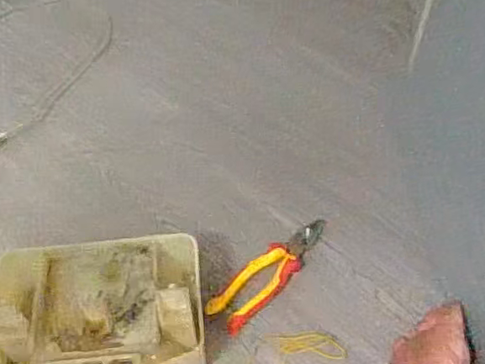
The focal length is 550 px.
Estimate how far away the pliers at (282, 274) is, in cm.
70.1
